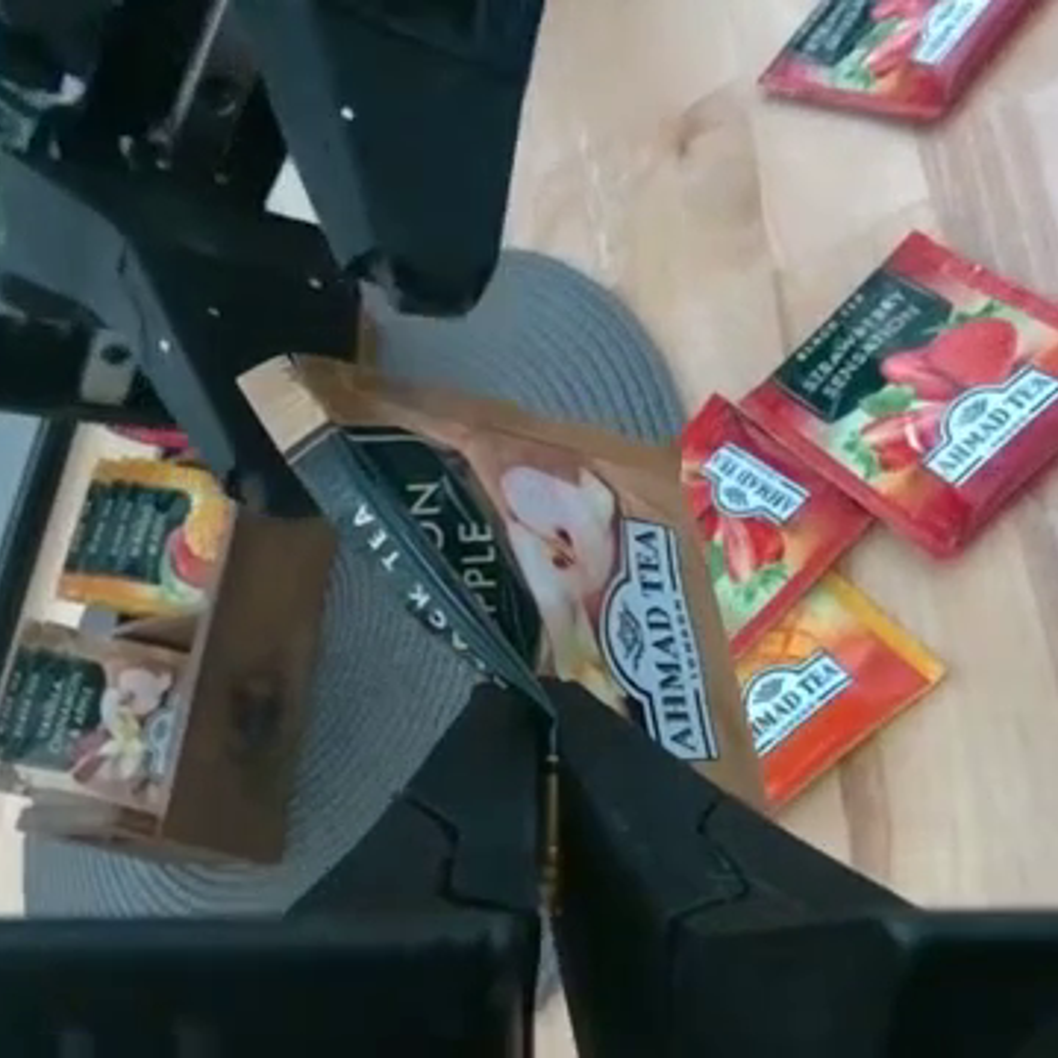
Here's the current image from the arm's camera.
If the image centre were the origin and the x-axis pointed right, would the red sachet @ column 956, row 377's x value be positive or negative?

Positive

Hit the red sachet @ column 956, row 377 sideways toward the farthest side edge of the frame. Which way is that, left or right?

Left

